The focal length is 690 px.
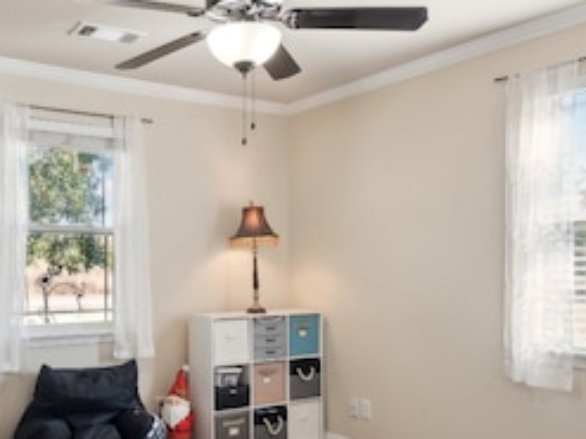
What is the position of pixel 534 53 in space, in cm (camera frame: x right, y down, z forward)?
(123, -86, 389)

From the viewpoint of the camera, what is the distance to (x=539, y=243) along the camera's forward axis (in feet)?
12.3

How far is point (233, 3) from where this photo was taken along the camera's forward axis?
8.49ft

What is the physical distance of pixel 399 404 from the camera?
449 cm

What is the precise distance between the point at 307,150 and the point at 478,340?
6.50 feet

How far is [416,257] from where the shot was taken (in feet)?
14.6

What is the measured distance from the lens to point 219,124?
5.11 meters

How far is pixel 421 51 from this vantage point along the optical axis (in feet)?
14.1

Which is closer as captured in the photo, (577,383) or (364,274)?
(577,383)

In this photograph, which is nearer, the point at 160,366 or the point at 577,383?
the point at 577,383

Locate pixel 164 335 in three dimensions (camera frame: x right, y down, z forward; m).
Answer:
(-0.91, 0.82, 4.73)

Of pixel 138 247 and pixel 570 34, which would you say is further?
pixel 138 247

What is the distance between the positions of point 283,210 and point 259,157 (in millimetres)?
449

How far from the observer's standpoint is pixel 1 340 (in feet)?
12.6

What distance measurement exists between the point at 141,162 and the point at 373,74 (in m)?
1.64

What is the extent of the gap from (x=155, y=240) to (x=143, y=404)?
1118 millimetres

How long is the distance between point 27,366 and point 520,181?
3.01 m

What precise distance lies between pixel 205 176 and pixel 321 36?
1.52 meters

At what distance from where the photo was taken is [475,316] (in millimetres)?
4099

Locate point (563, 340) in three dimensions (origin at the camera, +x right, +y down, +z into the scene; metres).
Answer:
(1.32, 0.62, 3.63)

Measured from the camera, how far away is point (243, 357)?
15.2 ft
